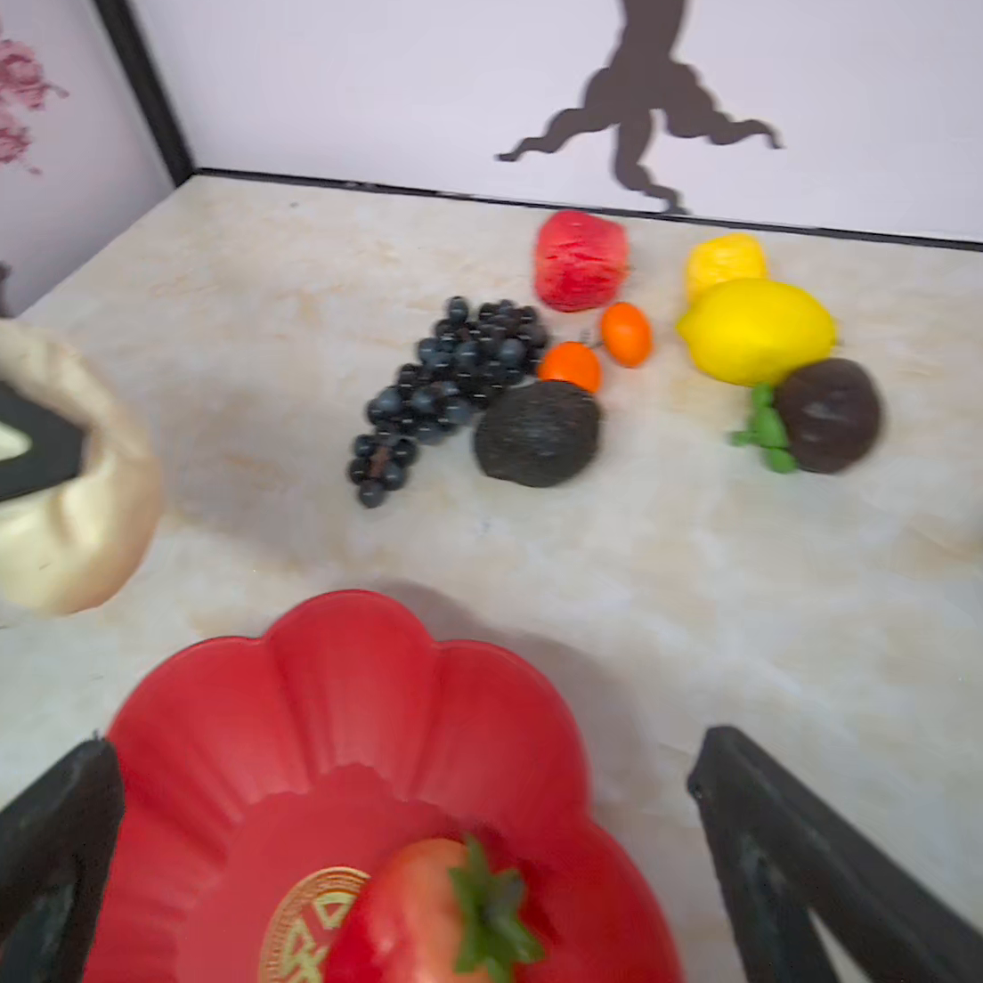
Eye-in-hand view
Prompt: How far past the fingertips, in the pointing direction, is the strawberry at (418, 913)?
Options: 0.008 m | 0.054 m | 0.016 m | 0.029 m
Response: 0.054 m

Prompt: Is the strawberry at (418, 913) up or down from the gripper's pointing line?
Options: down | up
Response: down

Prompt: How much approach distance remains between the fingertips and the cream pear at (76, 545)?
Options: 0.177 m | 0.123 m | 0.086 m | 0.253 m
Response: 0.086 m

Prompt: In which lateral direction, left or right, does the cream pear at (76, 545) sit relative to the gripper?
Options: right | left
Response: left

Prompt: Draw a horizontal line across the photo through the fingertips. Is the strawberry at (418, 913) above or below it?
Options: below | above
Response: below

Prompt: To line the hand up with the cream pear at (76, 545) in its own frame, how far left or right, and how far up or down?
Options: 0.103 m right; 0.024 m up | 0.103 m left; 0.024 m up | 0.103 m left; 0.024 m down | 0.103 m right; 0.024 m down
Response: 0.103 m left; 0.024 m down

